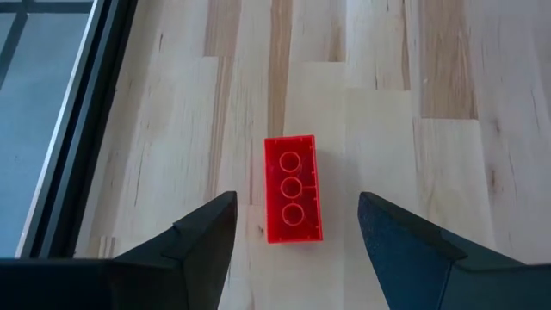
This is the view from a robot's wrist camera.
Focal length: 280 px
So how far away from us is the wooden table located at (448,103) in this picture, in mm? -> about 197 mm
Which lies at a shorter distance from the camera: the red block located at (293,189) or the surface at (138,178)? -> the red block located at (293,189)
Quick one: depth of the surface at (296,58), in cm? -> about 21.9 cm
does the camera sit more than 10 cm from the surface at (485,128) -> yes
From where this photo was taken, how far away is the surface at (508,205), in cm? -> about 17.5 cm
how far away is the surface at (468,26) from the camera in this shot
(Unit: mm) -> about 212 mm
